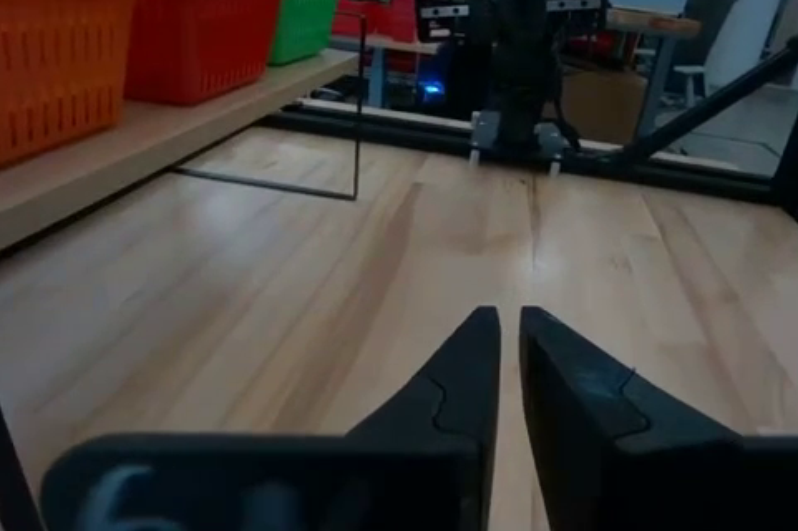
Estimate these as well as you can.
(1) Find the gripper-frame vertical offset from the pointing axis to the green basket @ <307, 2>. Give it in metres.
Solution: 0.087 metres up.
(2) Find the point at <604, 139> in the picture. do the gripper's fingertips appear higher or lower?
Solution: Lower.
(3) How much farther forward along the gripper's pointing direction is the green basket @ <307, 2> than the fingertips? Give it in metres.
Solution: About 0.339 metres.
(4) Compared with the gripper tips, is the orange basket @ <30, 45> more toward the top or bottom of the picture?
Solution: Top.
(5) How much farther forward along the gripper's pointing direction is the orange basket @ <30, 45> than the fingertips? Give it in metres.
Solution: About 0.091 metres.
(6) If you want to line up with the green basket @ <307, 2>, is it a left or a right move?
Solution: Left.
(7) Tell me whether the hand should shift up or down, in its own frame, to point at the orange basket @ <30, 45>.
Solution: Up.
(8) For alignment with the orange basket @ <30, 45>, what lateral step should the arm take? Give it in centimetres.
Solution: 15.6 centimetres to the left.
